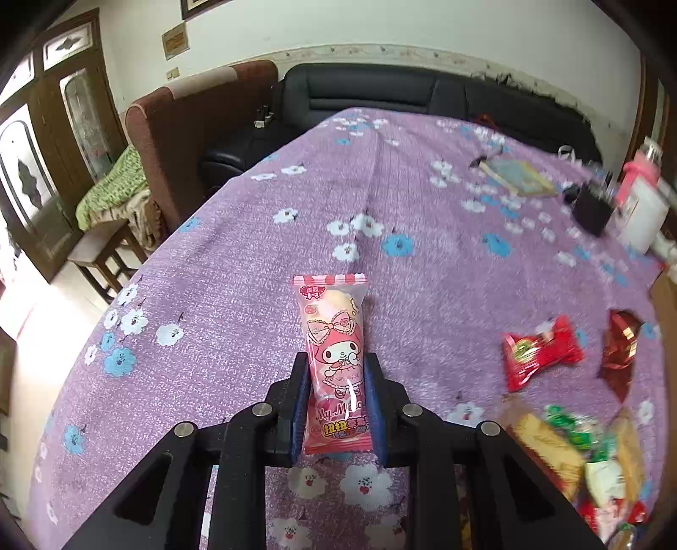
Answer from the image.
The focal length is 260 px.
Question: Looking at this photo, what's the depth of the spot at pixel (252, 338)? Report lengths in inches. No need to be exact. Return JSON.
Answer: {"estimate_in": 6}

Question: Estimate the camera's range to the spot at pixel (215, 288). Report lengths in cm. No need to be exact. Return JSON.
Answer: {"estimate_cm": 17}

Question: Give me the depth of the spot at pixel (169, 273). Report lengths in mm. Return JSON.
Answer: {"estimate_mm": 176}

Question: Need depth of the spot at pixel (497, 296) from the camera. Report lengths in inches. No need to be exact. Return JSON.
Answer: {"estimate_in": 6}

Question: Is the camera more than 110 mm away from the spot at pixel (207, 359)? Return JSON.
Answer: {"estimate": true}

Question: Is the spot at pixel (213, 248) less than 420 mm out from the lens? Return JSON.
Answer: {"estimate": true}

